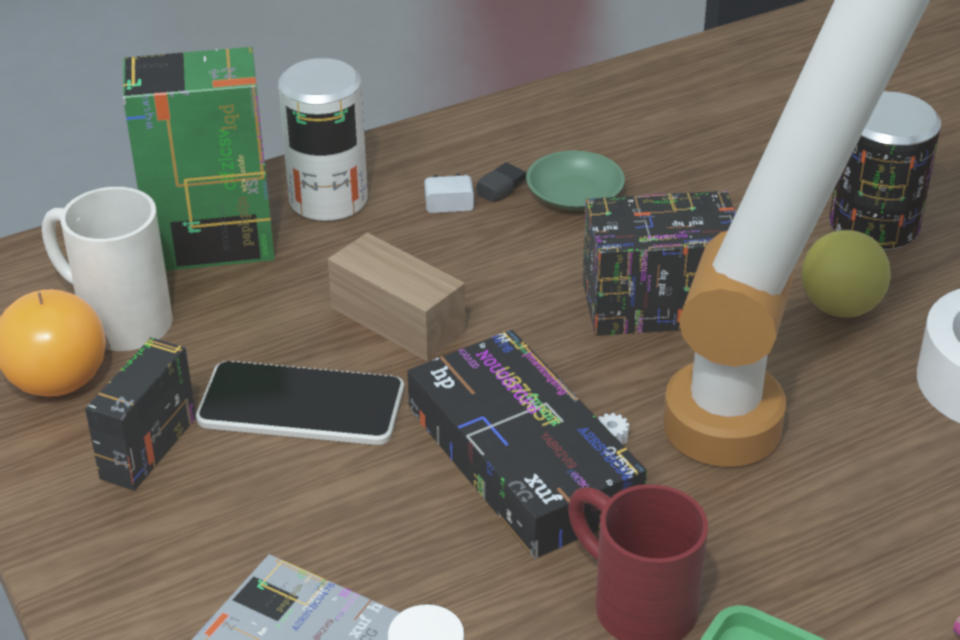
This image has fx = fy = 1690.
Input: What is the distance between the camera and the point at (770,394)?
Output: 1.18 m
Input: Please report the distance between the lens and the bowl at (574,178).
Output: 1.45 m
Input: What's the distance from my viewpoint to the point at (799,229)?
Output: 1.06 m
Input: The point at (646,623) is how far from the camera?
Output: 1.04 m
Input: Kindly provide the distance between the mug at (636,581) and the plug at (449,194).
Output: 0.48 m
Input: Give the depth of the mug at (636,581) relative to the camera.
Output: 1.02 m
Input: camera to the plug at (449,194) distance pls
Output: 1.40 m
